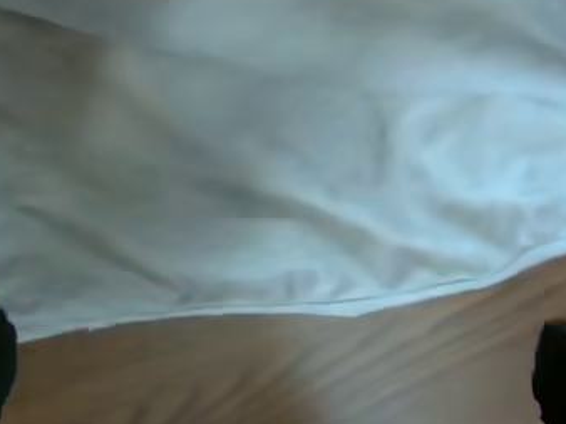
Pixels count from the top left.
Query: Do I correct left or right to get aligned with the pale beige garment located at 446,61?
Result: right
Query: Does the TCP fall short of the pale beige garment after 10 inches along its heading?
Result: No
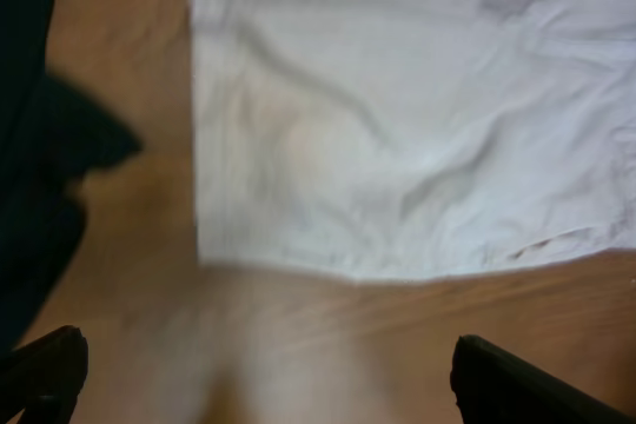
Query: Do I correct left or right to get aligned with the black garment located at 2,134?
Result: left
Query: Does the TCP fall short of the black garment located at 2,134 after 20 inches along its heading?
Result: No
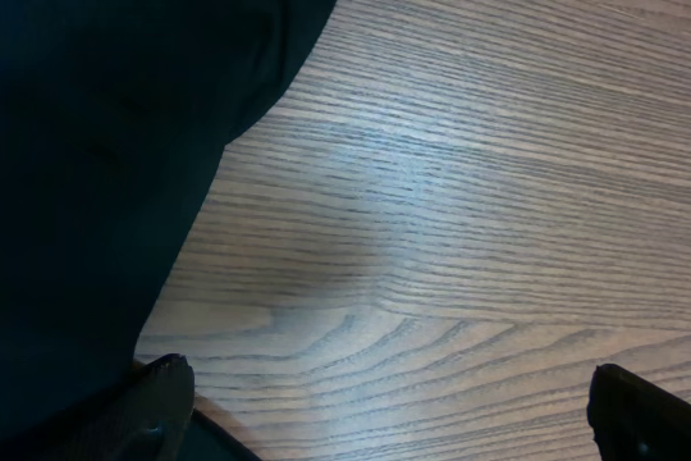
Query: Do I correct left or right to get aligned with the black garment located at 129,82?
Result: left
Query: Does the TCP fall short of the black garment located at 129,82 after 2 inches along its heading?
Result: Yes
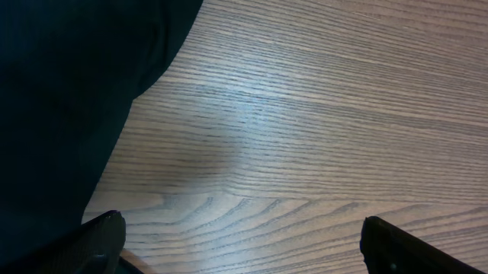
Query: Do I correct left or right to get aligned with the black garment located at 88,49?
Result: left
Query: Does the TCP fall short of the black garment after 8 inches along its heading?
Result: No
